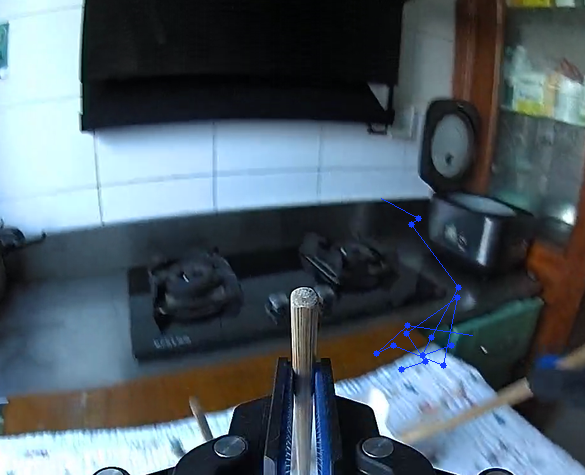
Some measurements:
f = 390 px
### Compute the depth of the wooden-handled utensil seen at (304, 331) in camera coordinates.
10.7 cm

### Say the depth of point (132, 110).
88.2 cm

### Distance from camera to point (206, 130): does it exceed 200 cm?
no

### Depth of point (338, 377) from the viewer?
62.0 cm

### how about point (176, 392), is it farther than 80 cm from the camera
no

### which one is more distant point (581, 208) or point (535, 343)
point (535, 343)

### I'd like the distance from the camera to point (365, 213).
129.4 cm

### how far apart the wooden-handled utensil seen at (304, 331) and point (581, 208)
114.0 cm

